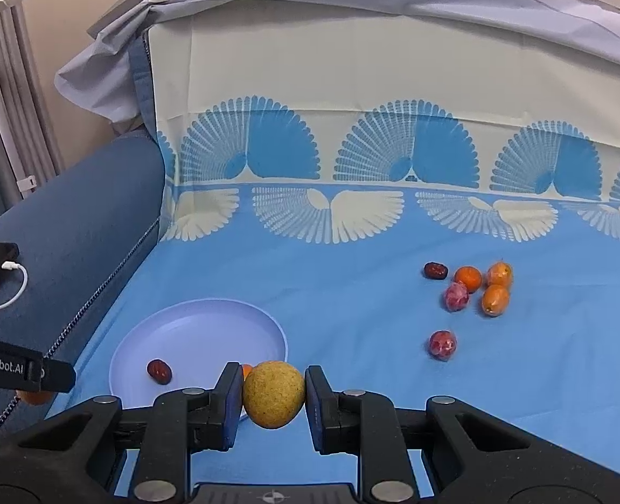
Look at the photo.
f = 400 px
What depth would a depth sensor at the camera report for the surface at (337, 136) in cm? Round it.
roughly 72 cm

Using depth, how far is the surface at (337, 136) from the surface at (495, 57) in cm? Round it.
roughly 35 cm

Find the depth of the surface at (481, 481). In cm, please. Round it.
roughly 6 cm

How far does the surface at (481, 191) lie from the point of view of this shot in cm? Round it.
roughly 73 cm

What's the camera-distance offset of the surface at (359, 70) beyond the surface at (140, 393) in cm? Round it.
roughly 29 cm

